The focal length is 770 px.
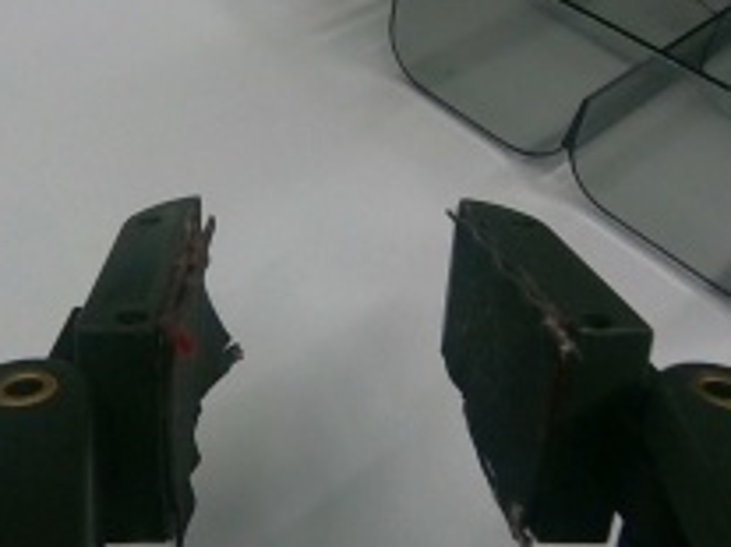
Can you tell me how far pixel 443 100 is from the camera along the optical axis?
0.695ft

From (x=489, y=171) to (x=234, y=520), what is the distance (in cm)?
11.0

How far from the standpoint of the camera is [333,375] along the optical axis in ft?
0.51

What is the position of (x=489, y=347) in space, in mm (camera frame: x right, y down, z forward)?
(14, 9, 93)

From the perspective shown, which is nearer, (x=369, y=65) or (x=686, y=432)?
(x=686, y=432)

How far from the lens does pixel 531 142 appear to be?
198mm

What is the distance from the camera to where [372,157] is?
19.7 cm

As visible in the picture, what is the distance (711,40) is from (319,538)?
17.0cm

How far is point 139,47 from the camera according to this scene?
0.21 metres

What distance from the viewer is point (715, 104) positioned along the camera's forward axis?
15.7 cm

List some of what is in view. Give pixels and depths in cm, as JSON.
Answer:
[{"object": "box", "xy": [708, 82], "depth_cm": 15.5}]

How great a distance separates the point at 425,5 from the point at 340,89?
3.3cm

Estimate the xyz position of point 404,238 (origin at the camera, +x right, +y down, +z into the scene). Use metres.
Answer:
(0.008, -0.008, 0.181)

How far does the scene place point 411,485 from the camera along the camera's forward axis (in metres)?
0.14

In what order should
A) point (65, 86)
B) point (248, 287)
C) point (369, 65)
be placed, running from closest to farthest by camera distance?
point (248, 287) < point (65, 86) < point (369, 65)

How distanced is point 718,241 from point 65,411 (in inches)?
5.85

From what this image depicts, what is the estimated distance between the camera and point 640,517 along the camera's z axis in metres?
0.07

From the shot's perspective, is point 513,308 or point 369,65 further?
point 369,65
